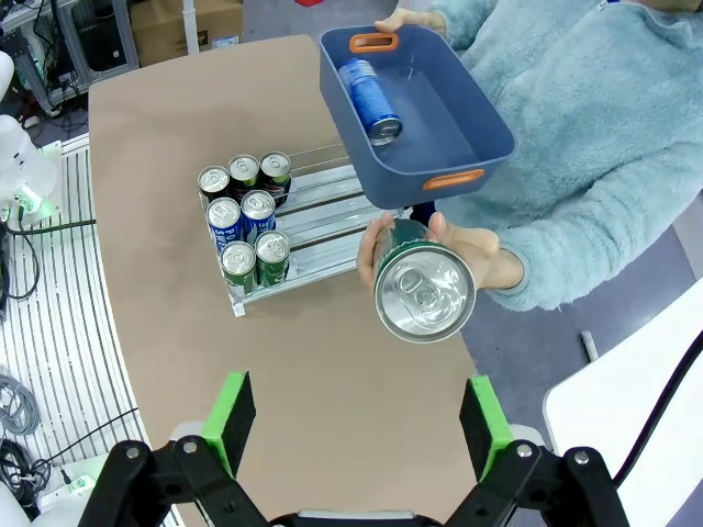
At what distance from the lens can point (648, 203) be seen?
441 mm

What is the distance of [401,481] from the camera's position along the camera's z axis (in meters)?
0.62

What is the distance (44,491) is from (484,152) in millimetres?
1043

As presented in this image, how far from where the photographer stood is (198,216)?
0.71m

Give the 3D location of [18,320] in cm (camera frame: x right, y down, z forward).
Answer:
(-76.4, 10.3, 67.8)

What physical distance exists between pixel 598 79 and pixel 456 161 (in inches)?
9.97

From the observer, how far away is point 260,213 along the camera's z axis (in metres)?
0.58

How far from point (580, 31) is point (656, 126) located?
0.585ft

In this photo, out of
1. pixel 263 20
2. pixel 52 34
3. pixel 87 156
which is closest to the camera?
pixel 87 156

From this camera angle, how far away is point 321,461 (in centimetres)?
60.8

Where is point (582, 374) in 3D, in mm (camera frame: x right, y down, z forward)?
(519, 222, 759)

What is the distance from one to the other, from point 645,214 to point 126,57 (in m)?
2.11

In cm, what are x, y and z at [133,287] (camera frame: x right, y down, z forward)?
(-38.9, 2.1, 64.1)

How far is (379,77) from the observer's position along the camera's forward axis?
0.57 m

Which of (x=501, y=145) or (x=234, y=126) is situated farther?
(x=234, y=126)

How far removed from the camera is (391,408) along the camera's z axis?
25.93 inches

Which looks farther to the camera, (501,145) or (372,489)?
(372,489)

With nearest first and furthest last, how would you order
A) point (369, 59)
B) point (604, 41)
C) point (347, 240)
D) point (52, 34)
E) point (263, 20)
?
point (604, 41) → point (369, 59) → point (347, 240) → point (52, 34) → point (263, 20)

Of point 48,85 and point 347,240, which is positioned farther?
point 48,85

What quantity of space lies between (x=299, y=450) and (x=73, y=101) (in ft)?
7.15

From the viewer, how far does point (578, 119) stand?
480 millimetres

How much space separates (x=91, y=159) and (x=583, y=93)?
0.92 meters

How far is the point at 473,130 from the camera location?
1.752ft
